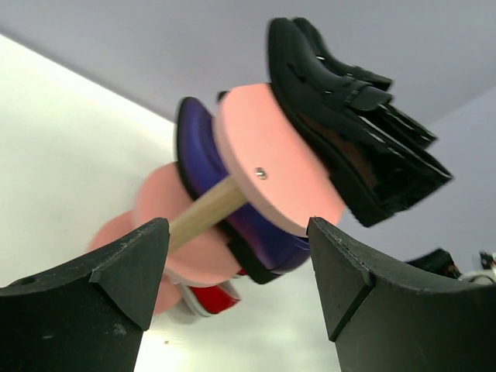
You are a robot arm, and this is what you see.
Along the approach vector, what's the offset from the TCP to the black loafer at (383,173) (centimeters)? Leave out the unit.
14.2
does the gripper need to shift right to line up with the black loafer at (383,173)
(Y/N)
Y
